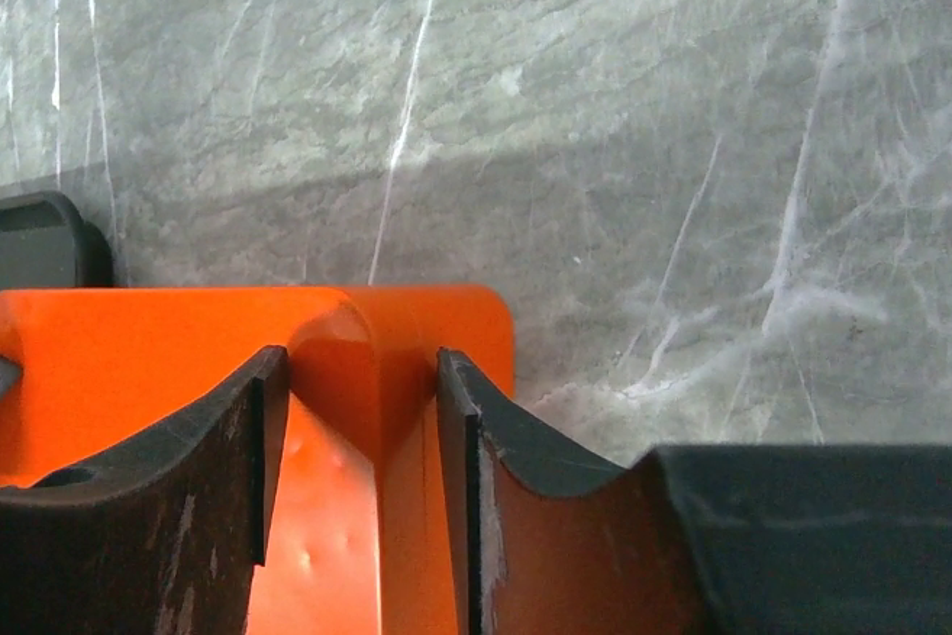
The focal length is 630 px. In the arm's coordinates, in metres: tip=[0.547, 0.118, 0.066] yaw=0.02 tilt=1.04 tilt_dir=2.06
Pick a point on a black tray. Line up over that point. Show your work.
Black tray: pixel (19, 242)
Spot straight below the gripper: (366, 363)
Offset right in the image ≈ -0.310 m
Offset up in the image ≈ 0.045 m
Image right, in the arm's axes = (cos(yaw), sin(yaw)) = (cos(0.02), sin(0.02)) = (1.000, 0.020)
Image up, in the arm's axes = (-sin(yaw), cos(yaw)) = (-0.020, 1.000)
Move = offset right × image right + offset up × image up = -0.310 × (1.000, 0.020) + 0.045 × (-0.020, 1.000) = (-0.311, 0.039) m
Goal = tip + move = (0.547, 0.118) + (-0.311, 0.039) = (0.236, 0.157) m
Distance to move = √((-0.311)² + 0.039²) = 0.313 m
Lined up before the move (within 0.02 m)? 0.313 ≥ 0.02, so no
